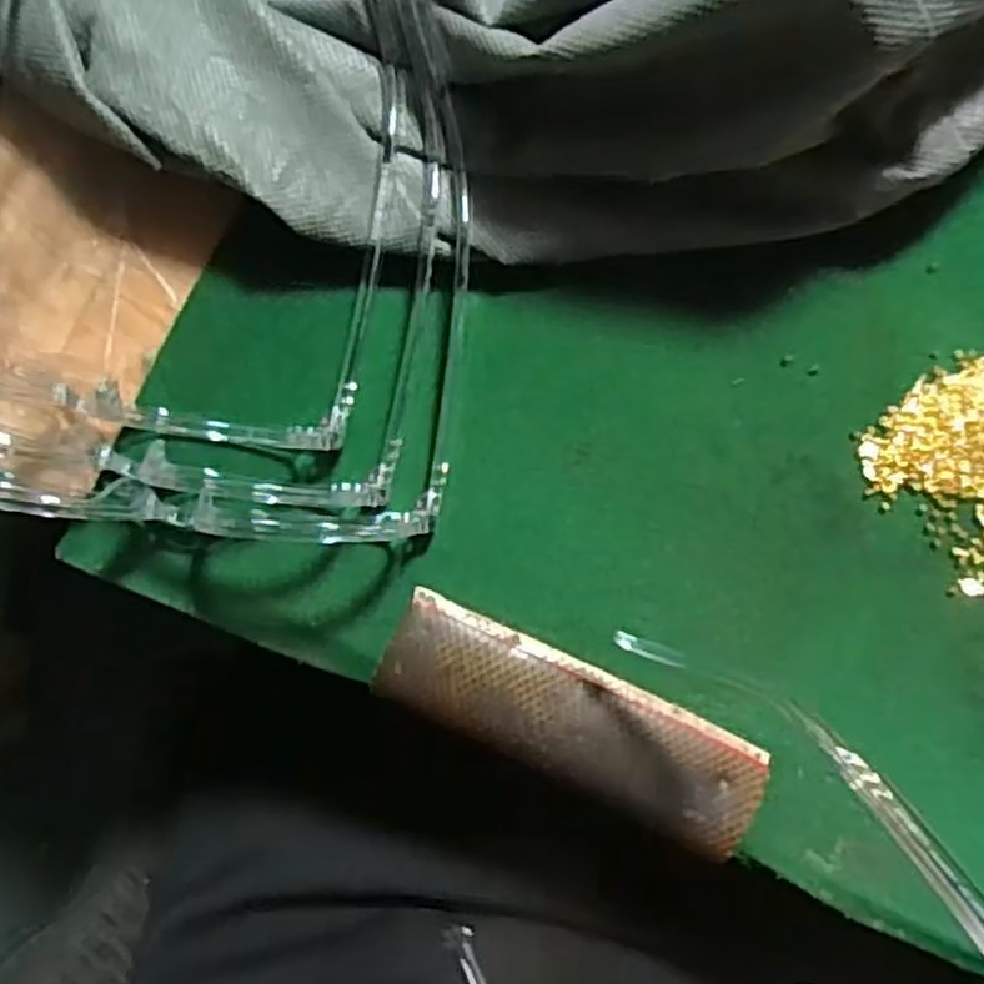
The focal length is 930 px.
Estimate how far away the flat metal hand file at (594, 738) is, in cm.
28.1
